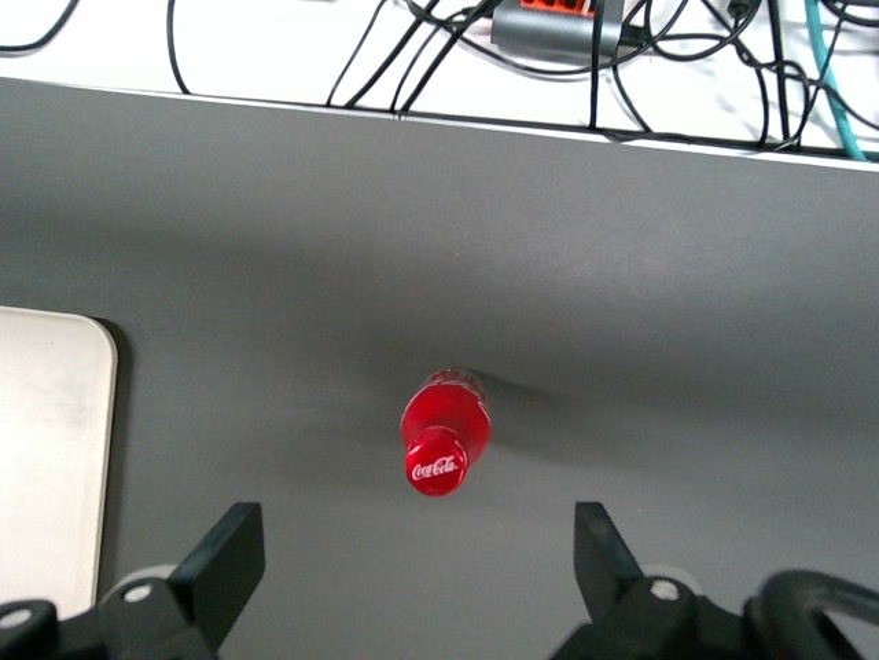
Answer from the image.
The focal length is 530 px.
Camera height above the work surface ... 40.8 cm
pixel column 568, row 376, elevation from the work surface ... 0.0 cm
